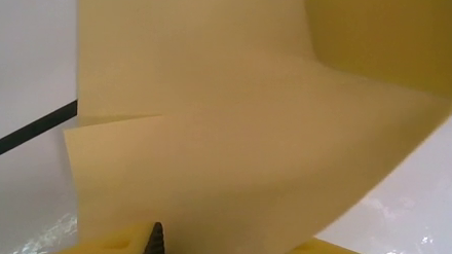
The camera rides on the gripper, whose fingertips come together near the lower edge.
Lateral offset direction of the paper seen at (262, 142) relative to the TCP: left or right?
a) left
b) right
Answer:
b) right
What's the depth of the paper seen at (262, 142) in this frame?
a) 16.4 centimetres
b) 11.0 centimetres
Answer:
b) 11.0 centimetres
